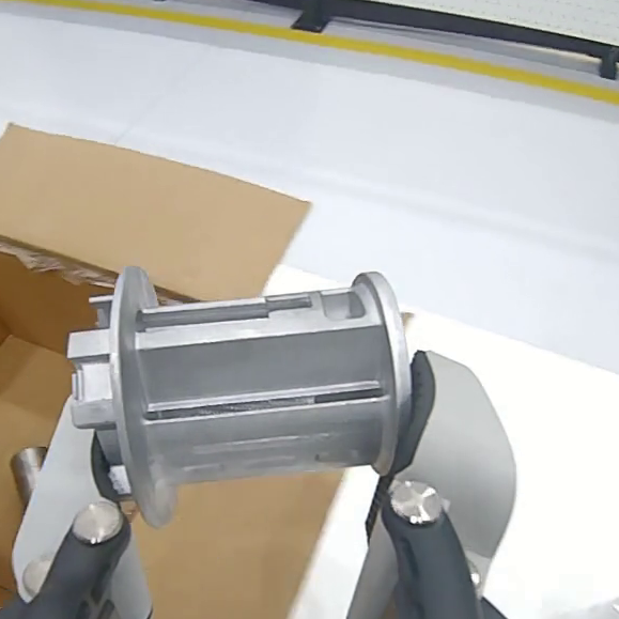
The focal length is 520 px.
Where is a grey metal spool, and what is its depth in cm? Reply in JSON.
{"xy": [254, 389], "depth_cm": 10.5}
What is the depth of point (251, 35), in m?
2.130
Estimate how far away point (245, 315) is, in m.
0.111
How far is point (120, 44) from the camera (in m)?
2.132
